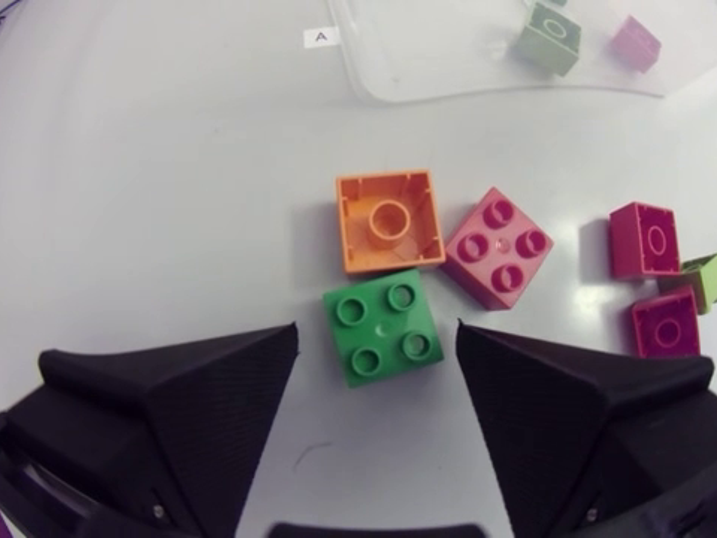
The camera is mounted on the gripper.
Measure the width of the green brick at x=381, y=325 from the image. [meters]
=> 0.032 m.
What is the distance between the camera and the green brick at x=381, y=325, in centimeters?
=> 10.2 cm.
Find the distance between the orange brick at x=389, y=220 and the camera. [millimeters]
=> 112 mm.
